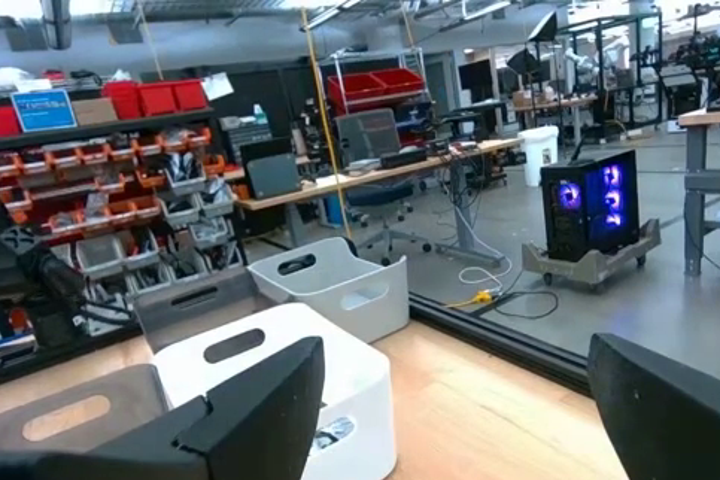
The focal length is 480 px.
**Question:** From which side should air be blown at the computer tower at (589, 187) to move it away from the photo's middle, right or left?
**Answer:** Left

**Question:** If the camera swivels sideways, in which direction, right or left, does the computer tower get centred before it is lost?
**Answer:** Right

